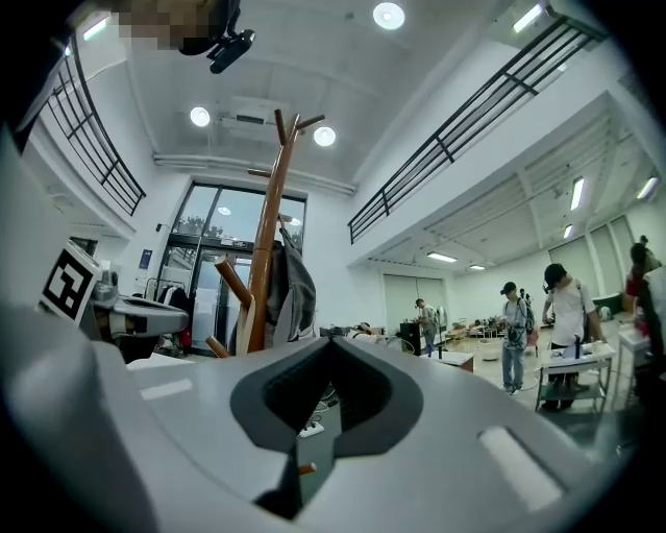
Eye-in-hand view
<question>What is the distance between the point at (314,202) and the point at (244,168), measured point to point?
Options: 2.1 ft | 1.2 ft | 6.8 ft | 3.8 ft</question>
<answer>6.8 ft</answer>
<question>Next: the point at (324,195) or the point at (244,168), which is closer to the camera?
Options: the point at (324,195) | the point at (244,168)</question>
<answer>the point at (244,168)</answer>
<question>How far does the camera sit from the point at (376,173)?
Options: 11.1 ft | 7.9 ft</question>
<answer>11.1 ft</answer>
